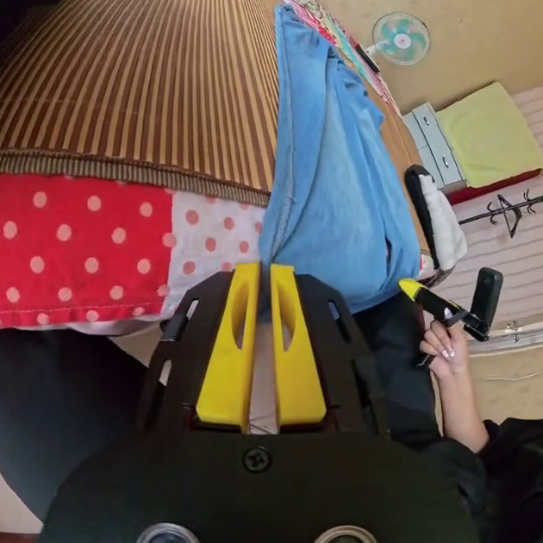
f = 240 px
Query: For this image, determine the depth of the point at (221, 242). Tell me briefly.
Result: Close to 0.202 metres.
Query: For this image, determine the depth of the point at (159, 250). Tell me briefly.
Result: Close to 0.163 metres.
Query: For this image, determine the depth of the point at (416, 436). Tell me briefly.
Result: Close to 0.399 metres.
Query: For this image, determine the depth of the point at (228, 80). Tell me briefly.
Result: Close to 0.241 metres.
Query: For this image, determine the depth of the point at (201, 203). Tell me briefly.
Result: Close to 0.186 metres.
